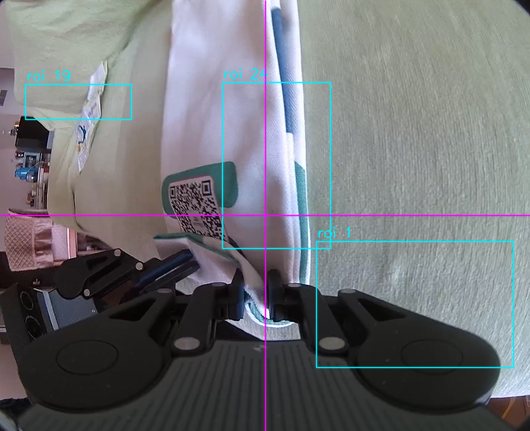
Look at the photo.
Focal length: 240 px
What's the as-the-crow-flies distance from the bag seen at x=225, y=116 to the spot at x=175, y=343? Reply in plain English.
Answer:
Looks like 14.7 centimetres.
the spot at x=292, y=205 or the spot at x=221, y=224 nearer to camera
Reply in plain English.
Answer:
That would be the spot at x=292, y=205.
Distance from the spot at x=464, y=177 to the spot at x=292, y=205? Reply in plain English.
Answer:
About 9.4 centimetres.
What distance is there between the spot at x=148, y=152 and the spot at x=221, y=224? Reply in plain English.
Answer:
My estimate is 19.2 centimetres.
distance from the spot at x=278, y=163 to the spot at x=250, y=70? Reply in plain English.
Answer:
Close to 7.0 centimetres.
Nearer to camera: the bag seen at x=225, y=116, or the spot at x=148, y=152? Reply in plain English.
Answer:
The bag seen at x=225, y=116 is nearer.
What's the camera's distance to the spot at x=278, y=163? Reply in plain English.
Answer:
Close to 13.7 centimetres.
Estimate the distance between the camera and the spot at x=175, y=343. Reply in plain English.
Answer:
Its depth is about 5.5 centimetres.
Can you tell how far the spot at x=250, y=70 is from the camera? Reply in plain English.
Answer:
14.7 centimetres or so.
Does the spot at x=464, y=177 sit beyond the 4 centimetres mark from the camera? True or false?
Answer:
True.
